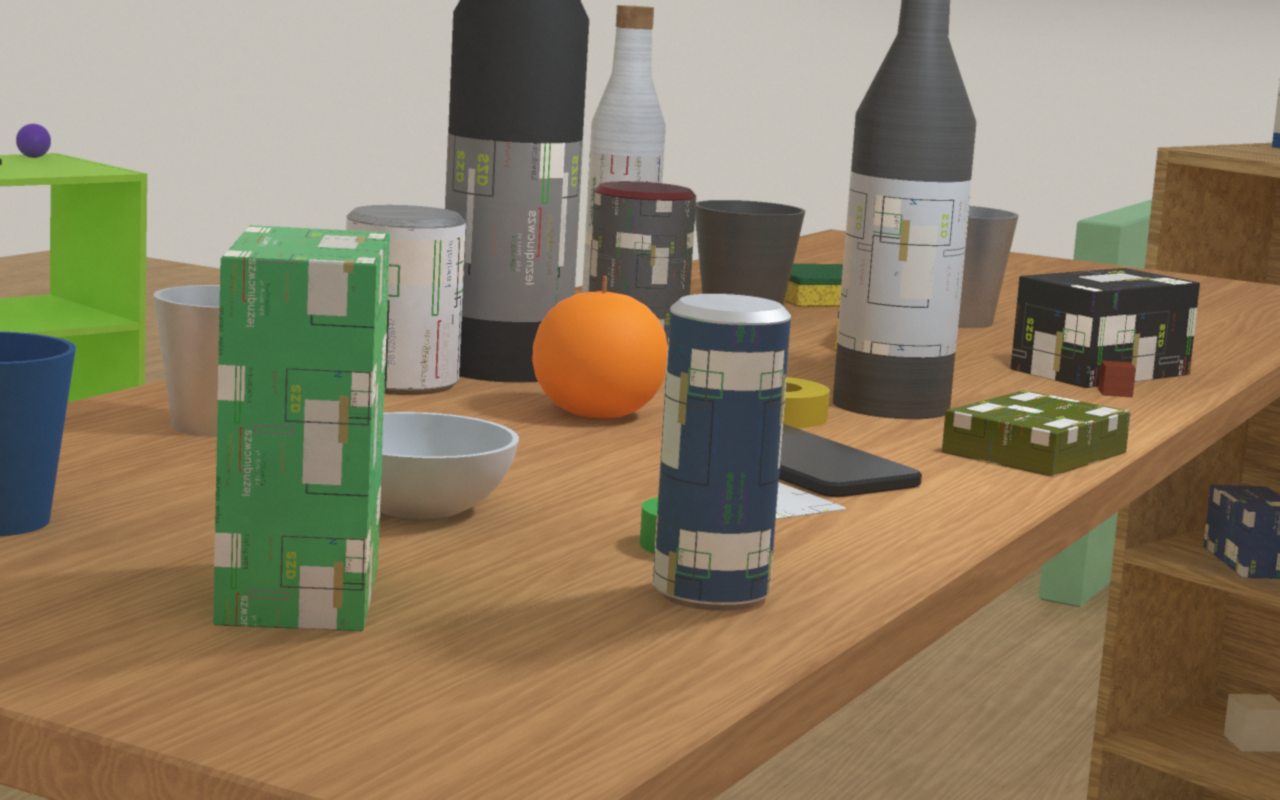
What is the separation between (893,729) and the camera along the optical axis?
11.080ft

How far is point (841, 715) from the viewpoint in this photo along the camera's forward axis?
11.235 ft

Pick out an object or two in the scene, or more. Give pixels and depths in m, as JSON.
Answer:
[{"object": "can", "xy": [721, 450], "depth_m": 0.951}, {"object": "bowl", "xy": [441, 475], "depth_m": 1.058}]

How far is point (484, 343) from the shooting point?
1.42 meters

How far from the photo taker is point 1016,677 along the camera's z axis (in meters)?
3.65

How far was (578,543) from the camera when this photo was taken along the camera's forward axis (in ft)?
3.48

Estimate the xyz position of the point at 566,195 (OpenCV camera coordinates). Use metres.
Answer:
(-0.047, -0.132, 1.415)

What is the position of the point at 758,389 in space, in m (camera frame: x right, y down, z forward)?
(0.051, -0.005, 0.949)

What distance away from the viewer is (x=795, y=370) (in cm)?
151.9

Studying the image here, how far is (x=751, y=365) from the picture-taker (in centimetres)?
94.5

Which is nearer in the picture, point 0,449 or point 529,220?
point 0,449

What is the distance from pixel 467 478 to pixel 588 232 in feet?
2.39

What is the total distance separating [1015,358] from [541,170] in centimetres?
38.8

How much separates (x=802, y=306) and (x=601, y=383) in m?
0.51

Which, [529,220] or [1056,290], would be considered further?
[1056,290]

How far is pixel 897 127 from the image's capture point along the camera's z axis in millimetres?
1349

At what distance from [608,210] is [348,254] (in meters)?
0.67

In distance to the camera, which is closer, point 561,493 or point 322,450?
point 322,450
